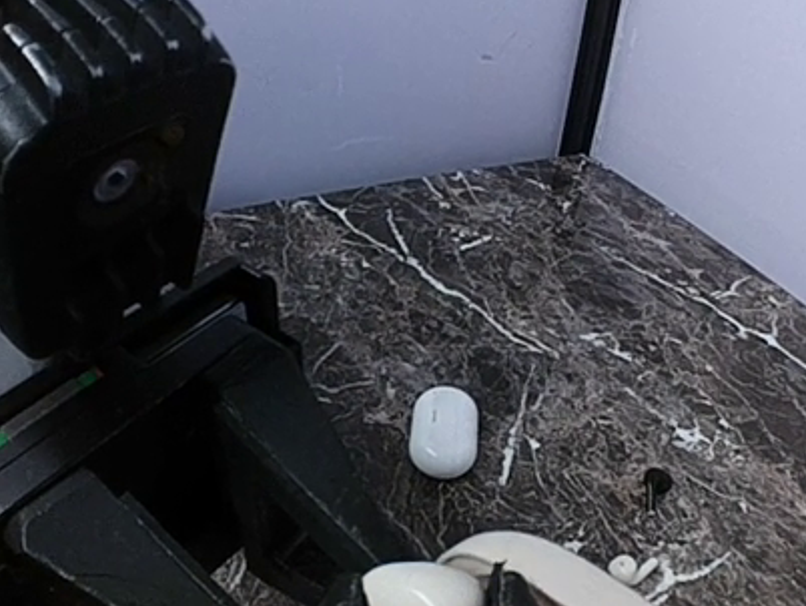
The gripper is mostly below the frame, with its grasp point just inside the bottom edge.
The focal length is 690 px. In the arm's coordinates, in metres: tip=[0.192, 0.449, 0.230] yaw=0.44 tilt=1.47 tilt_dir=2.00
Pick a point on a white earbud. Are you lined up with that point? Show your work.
White earbud: pixel (426, 604)
Where the gripper would land, going straight down: (424, 604)
Offset right in the image ≈ -0.002 m
Offset up in the image ≈ -0.006 m
Image right, in the arm's axes = (cos(yaw), sin(yaw)) = (cos(0.44), sin(0.44)) = (0.905, 0.426)
Image up, in the arm's axes = (-sin(yaw), cos(yaw)) = (-0.426, 0.905)
Move = offset right · image right + offset up · image up = -0.002 · (0.905, 0.426) + (-0.006) · (-0.426, 0.905) = (0.001, -0.006) m
Goal = tip + move = (0.192, 0.449) + (0.001, -0.006) = (0.193, 0.443) m
Distance to move = √(0.001² + (-0.006)²) = 0.006 m
Lined up (within 0.02 m)? 0.006 < 0.02, so yes
